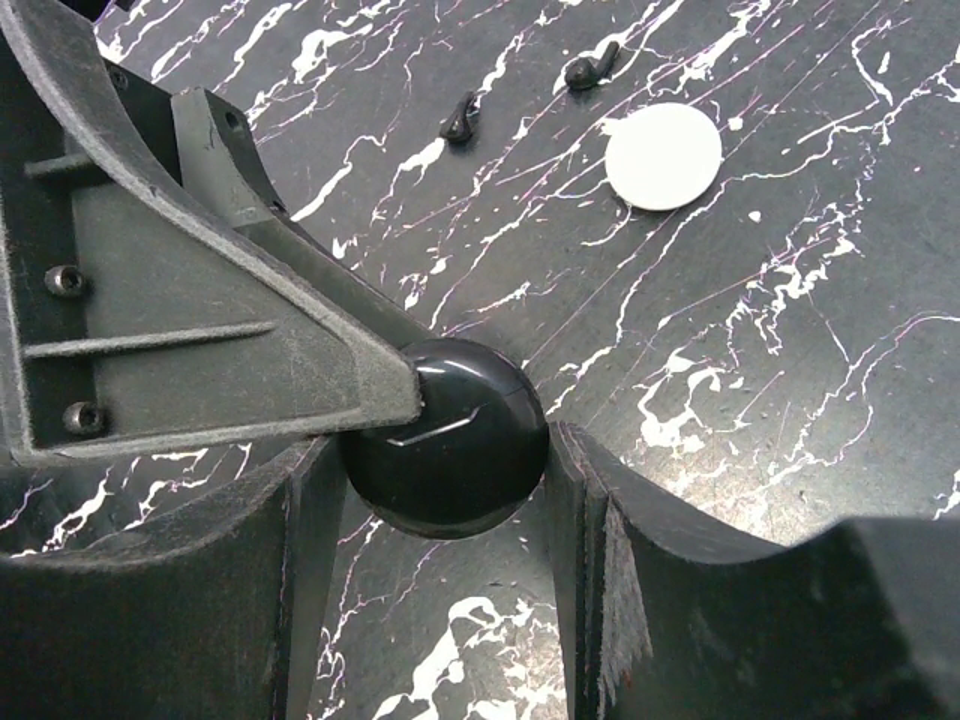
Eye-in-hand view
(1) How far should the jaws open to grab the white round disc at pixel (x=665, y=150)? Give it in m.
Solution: Roughly 0.050 meters.
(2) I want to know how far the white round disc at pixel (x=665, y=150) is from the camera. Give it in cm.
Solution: Roughly 26.0 centimeters.
